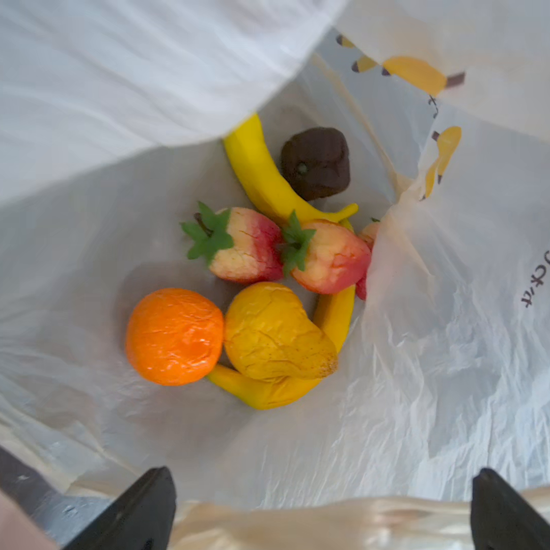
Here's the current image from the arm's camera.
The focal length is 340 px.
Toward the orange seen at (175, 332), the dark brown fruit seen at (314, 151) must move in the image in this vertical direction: down.
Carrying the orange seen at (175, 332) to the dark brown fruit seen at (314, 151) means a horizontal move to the right in the frame.
